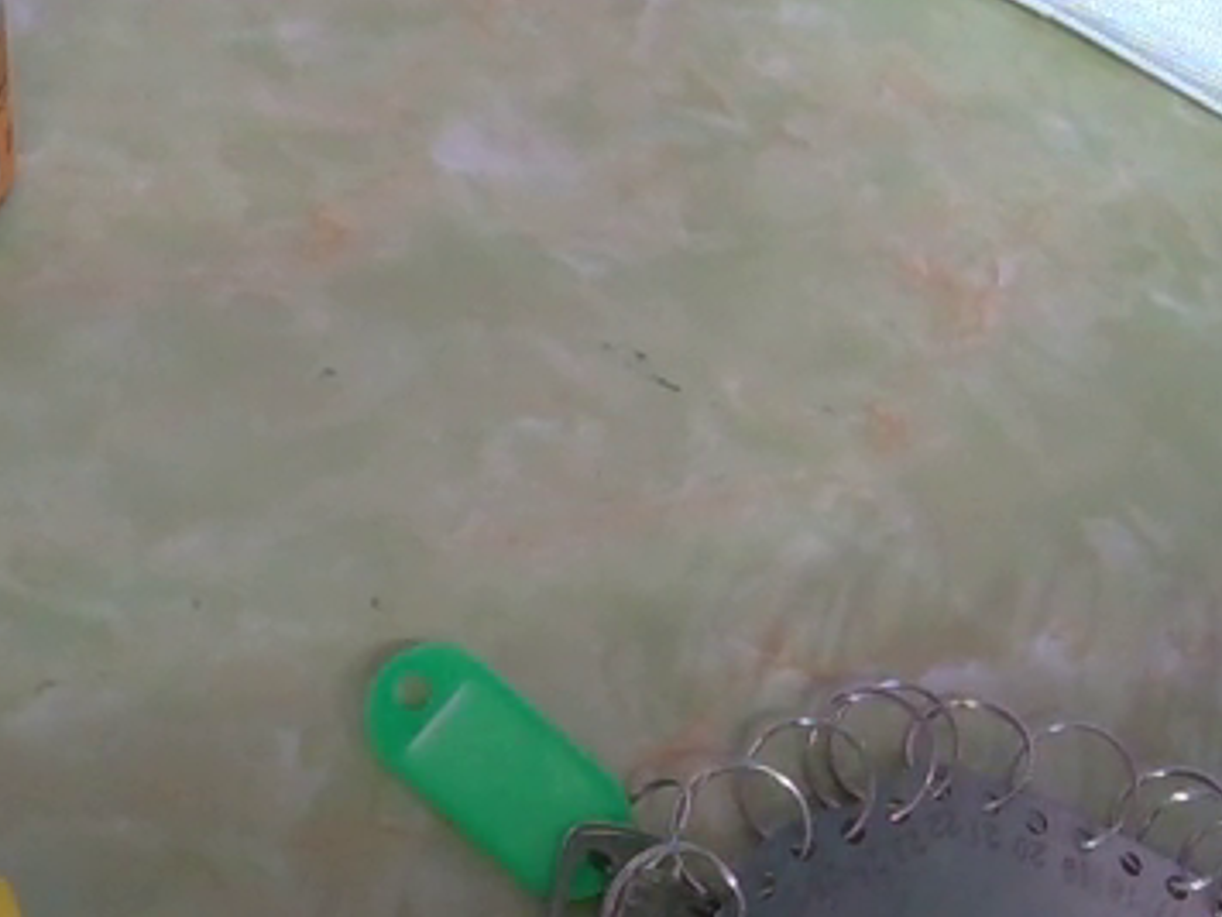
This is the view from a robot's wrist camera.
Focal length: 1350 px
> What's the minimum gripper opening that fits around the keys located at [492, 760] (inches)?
0.9 inches
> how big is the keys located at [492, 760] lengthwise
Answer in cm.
4.0 centimeters
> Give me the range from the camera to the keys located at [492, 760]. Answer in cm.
21.1 centimeters
